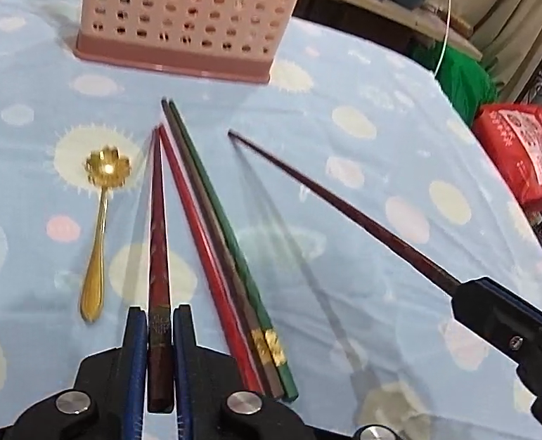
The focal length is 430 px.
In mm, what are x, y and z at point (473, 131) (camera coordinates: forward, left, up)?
(1069, -562, 227)

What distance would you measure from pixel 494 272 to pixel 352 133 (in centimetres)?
18.7

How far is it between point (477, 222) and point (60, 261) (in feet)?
1.21

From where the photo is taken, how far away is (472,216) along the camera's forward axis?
0.40 metres

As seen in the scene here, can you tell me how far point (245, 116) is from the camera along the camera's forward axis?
0.35 meters

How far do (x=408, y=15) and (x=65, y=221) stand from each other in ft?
2.69

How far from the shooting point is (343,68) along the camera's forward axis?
1.650 ft

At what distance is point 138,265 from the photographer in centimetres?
22.8

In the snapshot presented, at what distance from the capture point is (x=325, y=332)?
0.25 m

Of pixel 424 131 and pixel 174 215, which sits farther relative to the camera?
pixel 424 131

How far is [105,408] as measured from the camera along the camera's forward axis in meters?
0.07

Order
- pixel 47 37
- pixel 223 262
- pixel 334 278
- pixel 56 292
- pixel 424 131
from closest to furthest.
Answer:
pixel 56 292 < pixel 223 262 < pixel 334 278 < pixel 47 37 < pixel 424 131

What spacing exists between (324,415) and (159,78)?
292 millimetres

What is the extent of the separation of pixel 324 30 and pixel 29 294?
53.2 cm

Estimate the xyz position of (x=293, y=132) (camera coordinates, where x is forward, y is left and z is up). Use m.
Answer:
(0.366, -0.021, 0.074)

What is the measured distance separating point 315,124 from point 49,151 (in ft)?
0.76

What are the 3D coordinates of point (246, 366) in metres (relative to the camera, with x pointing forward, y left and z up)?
(0.212, 0.010, -0.074)

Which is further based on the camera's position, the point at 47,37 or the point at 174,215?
the point at 47,37

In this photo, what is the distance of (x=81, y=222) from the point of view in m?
0.23

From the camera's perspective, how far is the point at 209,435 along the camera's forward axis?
6.9 centimetres

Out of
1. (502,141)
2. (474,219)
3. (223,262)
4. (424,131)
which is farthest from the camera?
(502,141)

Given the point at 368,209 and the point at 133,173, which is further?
the point at 368,209

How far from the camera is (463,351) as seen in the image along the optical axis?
11.12 inches
